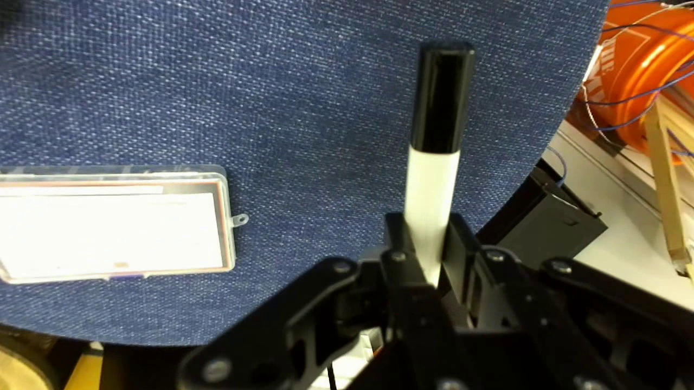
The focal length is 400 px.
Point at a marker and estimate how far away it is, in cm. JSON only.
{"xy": [447, 58], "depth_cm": 12.7}
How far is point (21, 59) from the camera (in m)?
0.236
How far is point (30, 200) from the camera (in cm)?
27.7
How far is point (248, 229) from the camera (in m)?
0.346
